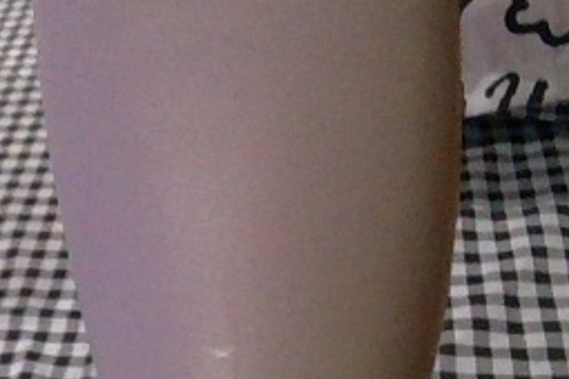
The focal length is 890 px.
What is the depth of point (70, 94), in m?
0.08
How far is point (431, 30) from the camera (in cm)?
7.4
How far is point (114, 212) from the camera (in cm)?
7.7
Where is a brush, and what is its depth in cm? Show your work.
Location: (228, 179)
Edge pixels: (78, 278), (451, 247)
Apparent span = √((451 − 78)² + (278 − 247)²) = 374 px
Physical span ≈ 3.3 cm
Distance from the camera = focal length × physical span ÷ apparent span = 890 × 3.3 ÷ 374 = 7.9 cm
